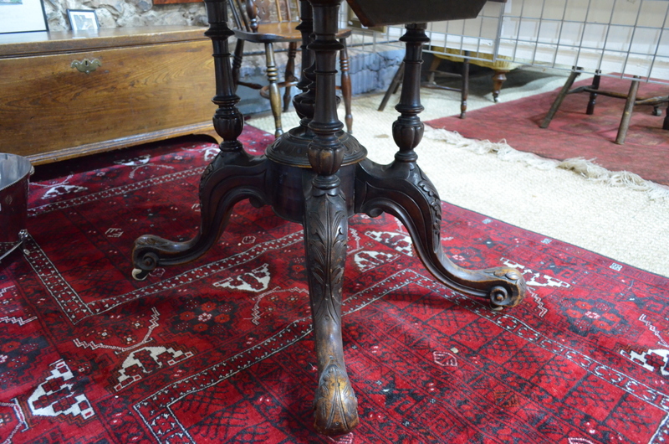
In the real world, how long is the wooden chair leg seen at x=346, y=85?

0.36 meters

Kindly provide the distance between the turned wooden column seen at x=411, y=95 and the wooden chair leg seen at x=346, y=85.

1.14 meters

